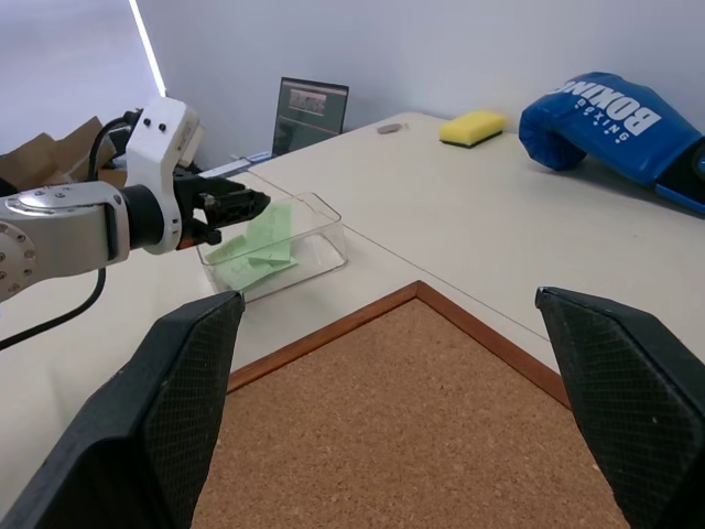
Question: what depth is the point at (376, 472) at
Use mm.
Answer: Around 257 mm.

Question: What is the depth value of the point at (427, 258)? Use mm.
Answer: Looks like 482 mm.

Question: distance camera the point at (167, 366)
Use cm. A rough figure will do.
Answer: About 7 cm from the camera.

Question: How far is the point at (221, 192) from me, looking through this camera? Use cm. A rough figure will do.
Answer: About 39 cm from the camera.

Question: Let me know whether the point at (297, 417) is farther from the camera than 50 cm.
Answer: No.

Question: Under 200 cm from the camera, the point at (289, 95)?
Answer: Yes.

